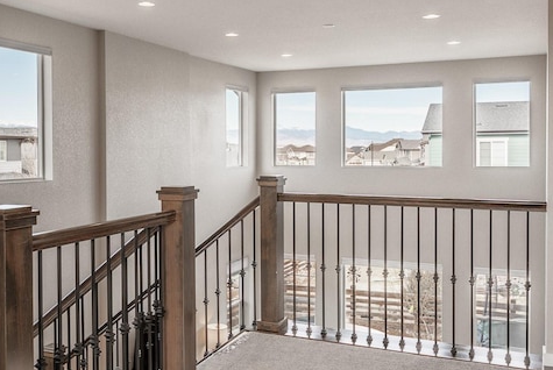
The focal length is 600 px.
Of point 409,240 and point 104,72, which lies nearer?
point 104,72

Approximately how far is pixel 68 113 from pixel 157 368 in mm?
3446

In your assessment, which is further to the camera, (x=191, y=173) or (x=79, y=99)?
(x=191, y=173)

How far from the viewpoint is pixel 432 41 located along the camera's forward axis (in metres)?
6.94

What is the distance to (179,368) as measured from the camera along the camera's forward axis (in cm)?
307

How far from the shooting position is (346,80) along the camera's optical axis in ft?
30.0

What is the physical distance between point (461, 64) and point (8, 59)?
5.92 metres

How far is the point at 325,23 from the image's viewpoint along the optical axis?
591 centimetres

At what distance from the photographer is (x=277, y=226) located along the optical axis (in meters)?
4.25

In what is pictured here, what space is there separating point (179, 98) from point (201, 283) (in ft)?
8.33

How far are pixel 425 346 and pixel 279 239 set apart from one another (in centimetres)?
122

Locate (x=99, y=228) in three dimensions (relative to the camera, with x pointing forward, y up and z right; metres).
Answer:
(2.43, -0.18, -0.72)

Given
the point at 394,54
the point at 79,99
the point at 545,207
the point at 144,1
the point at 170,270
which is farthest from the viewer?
the point at 394,54

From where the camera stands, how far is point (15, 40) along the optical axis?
17.2 feet

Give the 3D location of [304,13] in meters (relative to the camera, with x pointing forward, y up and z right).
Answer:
(5.44, 1.55, 0.25)

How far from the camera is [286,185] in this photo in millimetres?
9653

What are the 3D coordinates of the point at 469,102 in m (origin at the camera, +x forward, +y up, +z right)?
(8.46, 1.14, 2.68)

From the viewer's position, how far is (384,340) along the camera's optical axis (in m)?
4.00

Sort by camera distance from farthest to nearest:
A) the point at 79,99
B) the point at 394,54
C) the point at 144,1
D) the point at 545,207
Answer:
the point at 394,54 > the point at 79,99 > the point at 144,1 > the point at 545,207

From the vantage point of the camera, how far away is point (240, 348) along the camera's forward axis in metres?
3.86

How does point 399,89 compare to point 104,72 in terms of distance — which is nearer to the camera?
point 104,72

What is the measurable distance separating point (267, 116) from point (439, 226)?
318 centimetres

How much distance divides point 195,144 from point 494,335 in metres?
5.15
